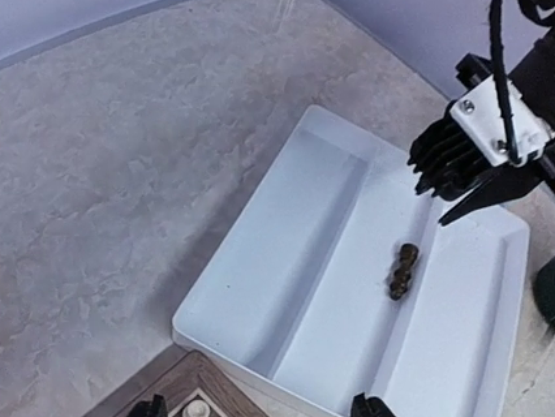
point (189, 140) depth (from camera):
43.6 centimeters
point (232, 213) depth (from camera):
40.4 centimeters
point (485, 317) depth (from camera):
40.4 centimeters
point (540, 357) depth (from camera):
39.7 centimeters
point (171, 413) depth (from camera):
27.7 centimeters
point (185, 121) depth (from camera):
44.8 centimeters
